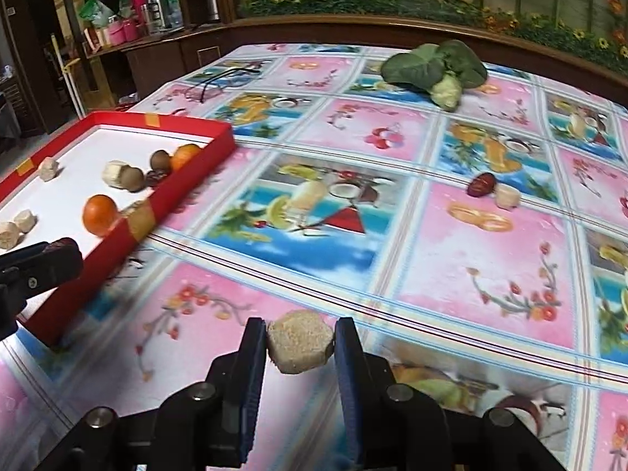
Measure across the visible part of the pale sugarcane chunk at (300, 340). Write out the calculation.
Real size ≈ 2.3 cm
Edges: (290, 311), (310, 369)
Apparent size = √((310 - 290)² + (369 - 311)²) = 61 px
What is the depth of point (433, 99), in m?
0.372
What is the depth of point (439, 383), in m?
0.150
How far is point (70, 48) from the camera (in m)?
1.596
